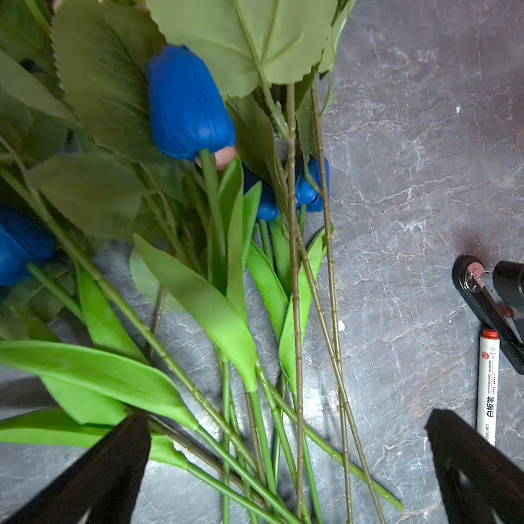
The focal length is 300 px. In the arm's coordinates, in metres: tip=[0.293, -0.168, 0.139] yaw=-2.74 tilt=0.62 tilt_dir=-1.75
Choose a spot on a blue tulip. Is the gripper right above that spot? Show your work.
Blue tulip: pixel (0, 239)
Spot straight below the gripper: (239, 361)
Offset right in the image ~ -0.110 m
Offset up in the image ~ 0.062 m
Image right, in the arm's axes = (cos(yaw), sin(yaw)) = (cos(-2.74), sin(-2.74)) = (-0.920, -0.391)
Image up, in the arm's axes = (-sin(yaw), cos(yaw)) = (0.391, -0.920)
Move = offset right * image right + offset up * image up = -0.110 * (-0.920, -0.391) + 0.062 * (0.391, -0.920) = (0.125, -0.014) m
New position = tip + move = (0.293, -0.168) + (0.125, -0.014) = (0.418, -0.182) m
Length of the move = sqrt(0.125**2 + (-0.014)**2) = 0.126 m
Lined up (within 0.02 m)? 0.126 >= 0.02, so no
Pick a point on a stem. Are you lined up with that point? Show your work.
Stem: pixel (35, 270)
Spot straight below the gripper: (239, 361)
Offset right in the image ~ -0.102 m
Offset up in the image ~ 0.049 m
Image right, in the arm's axes = (cos(yaw), sin(yaw)) = (cos(-2.74), sin(-2.74)) = (-0.920, -0.391)
Image up, in the arm's axes = (-sin(yaw), cos(yaw)) = (0.391, -0.920)
Move = offset right * image right + offset up * image up = -0.102 * (-0.920, -0.391) + 0.049 * (0.391, -0.920) = (0.113, -0.005) m
New position = tip + move = (0.293, -0.168) + (0.113, -0.005) = (0.406, -0.173) m
Length of the move = sqrt(0.113**2 + (-0.005)**2) = 0.113 m
Lined up (within 0.02 m)? 0.113 >= 0.02, so no
